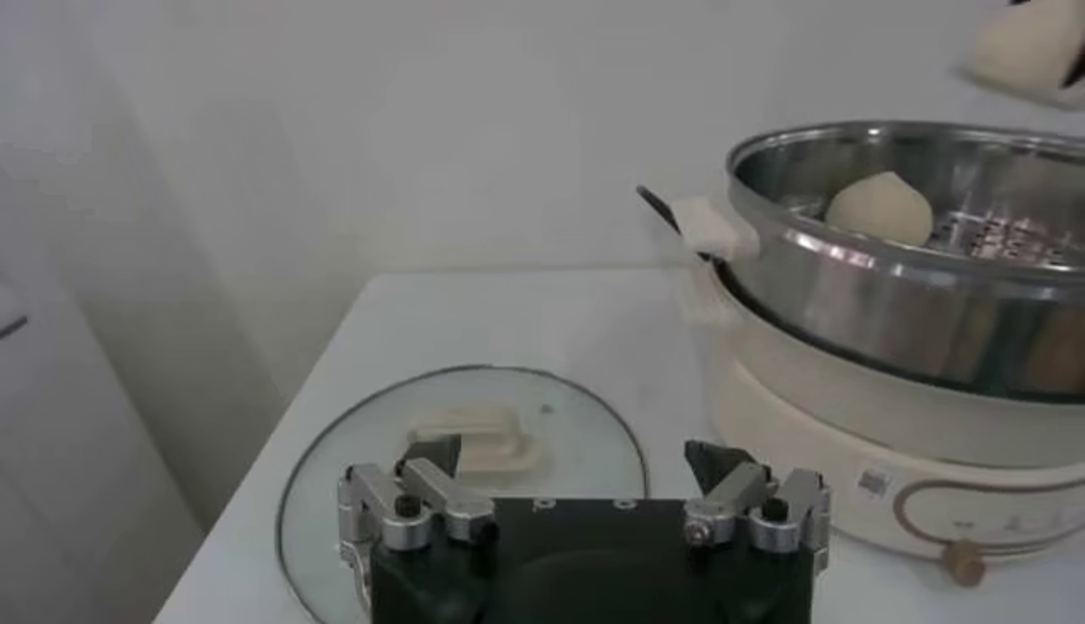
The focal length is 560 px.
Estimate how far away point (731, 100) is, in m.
0.632
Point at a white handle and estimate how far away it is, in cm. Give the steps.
Position in the image: (717, 233)
Edge pixels: (682, 234), (746, 223)
Apparent size = √((746 − 682)² + (234 − 223)²) = 65 px
True size ≈ 4.2 cm
Distance = focal length × true size / apparent size = 560 × 4.2 / 65 = 36.2 cm
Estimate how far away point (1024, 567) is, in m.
0.374
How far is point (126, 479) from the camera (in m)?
0.671
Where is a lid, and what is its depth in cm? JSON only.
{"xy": [582, 458], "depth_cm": 46.4}
